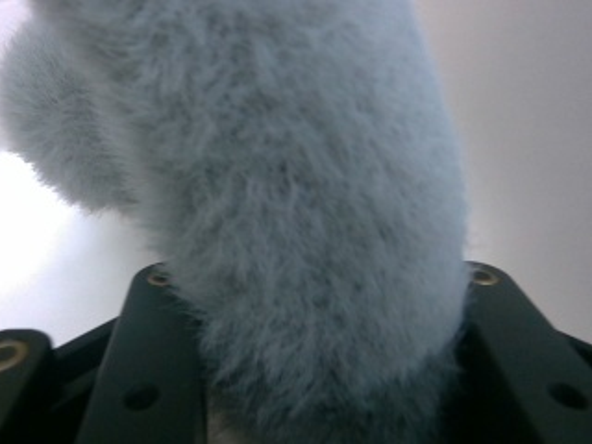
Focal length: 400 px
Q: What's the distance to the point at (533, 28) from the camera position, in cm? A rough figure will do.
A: 21cm
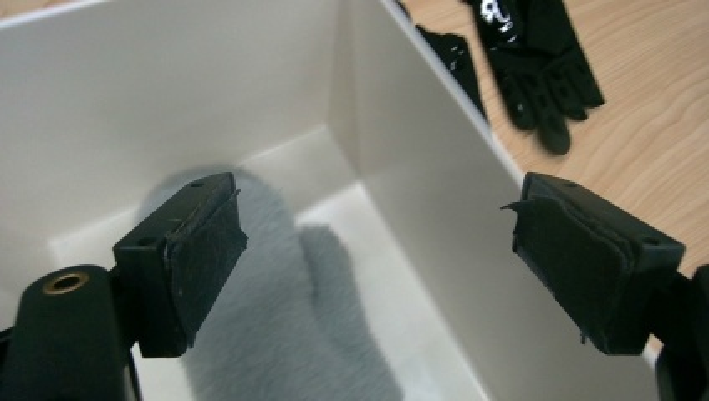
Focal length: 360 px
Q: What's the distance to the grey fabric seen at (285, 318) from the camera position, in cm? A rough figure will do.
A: 22cm
